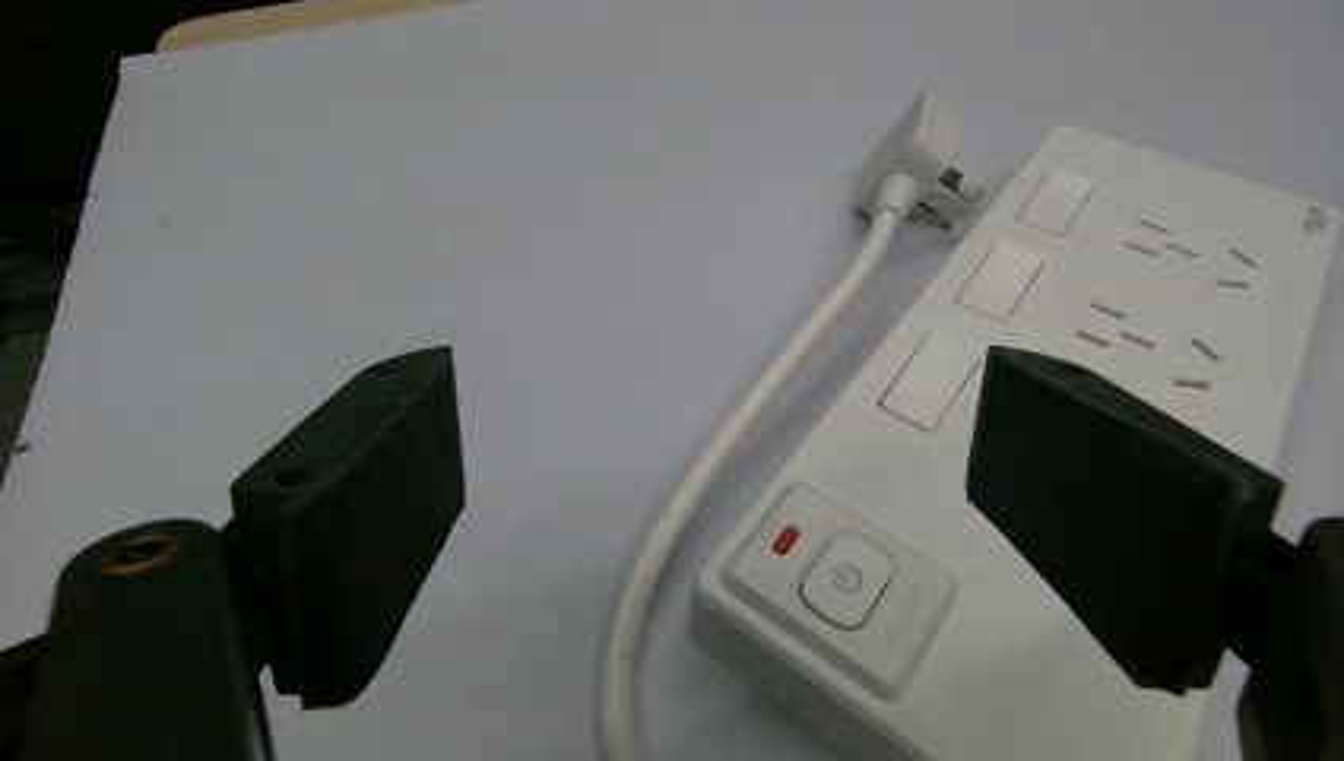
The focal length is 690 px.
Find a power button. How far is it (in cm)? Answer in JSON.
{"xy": [847, 578], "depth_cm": 13.3}
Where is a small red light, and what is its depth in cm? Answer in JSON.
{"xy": [787, 540], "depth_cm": 13.9}
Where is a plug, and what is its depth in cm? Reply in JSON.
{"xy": [911, 153], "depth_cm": 21.8}
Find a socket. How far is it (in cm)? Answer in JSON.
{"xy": [1136, 267], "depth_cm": 19.0}
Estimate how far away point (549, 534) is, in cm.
17.2
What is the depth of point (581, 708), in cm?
14.6
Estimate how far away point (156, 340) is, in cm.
21.5
